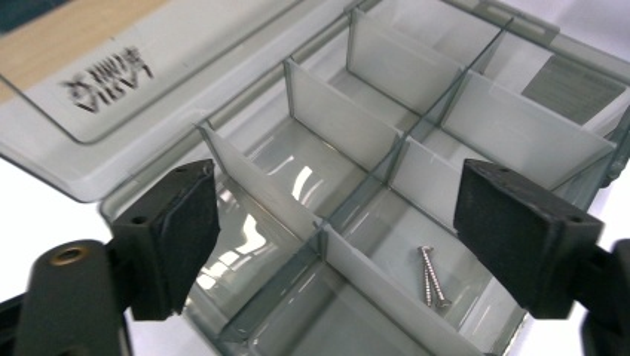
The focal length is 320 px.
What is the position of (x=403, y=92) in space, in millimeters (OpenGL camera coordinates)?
(50, 47, -177)

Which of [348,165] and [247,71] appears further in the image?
[247,71]

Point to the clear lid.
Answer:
[112, 95]

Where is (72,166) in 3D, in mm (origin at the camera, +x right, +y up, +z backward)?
(-128, 6, -169)

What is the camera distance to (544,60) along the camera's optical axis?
160 millimetres

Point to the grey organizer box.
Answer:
(349, 184)

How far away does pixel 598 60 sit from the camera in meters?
0.147

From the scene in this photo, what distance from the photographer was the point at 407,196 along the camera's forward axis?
152 mm

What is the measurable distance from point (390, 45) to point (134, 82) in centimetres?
15.2

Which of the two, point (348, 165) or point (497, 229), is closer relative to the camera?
point (497, 229)

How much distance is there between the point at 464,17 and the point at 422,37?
0.098ft

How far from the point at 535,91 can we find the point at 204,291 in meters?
0.195

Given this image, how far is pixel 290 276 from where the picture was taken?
0.118 metres

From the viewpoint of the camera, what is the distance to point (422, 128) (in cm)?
14.3

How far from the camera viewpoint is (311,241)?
10.6 cm

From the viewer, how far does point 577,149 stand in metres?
0.130

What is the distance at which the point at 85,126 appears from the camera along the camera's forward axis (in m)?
0.181

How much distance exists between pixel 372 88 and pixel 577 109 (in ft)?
0.351

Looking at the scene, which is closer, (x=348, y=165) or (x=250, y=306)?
(x=250, y=306)
